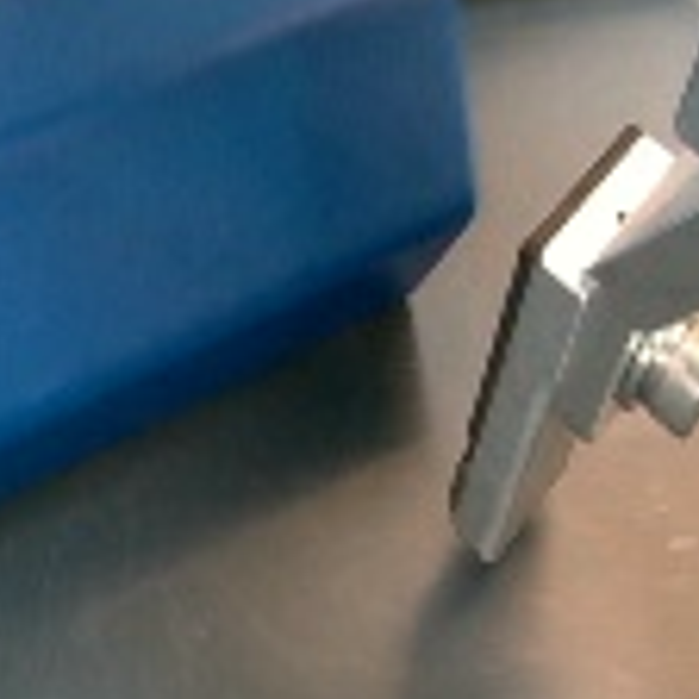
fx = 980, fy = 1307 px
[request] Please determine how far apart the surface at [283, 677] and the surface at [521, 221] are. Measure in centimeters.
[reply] 8.2 cm
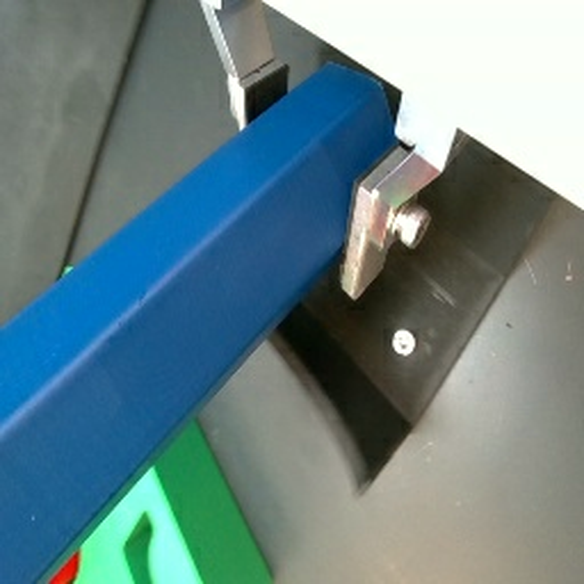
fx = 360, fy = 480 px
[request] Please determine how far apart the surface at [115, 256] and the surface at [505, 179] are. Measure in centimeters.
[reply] 16.5 cm
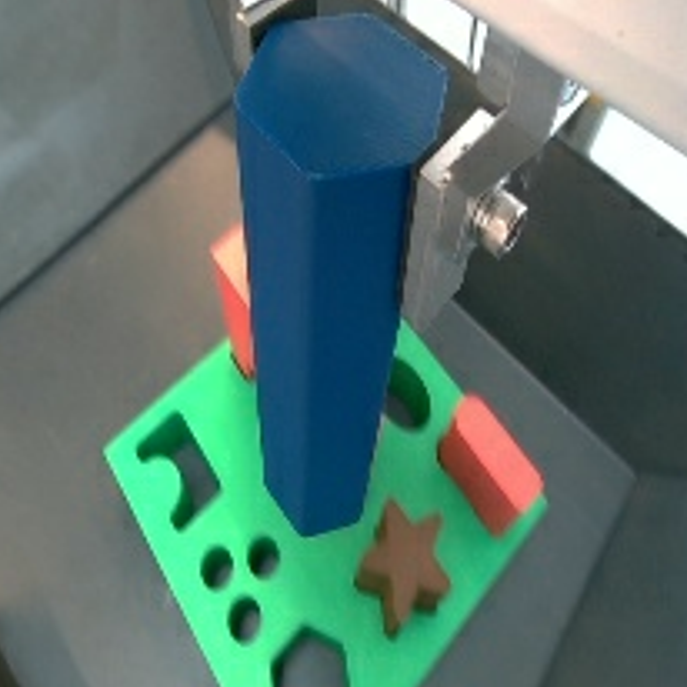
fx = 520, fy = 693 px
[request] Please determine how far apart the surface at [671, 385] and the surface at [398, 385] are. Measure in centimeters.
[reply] 20.2 cm
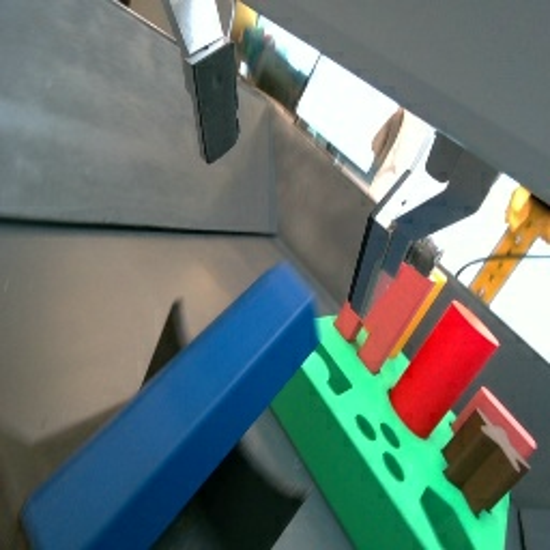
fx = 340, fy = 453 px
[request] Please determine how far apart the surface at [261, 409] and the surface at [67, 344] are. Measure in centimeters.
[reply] 15.9 cm
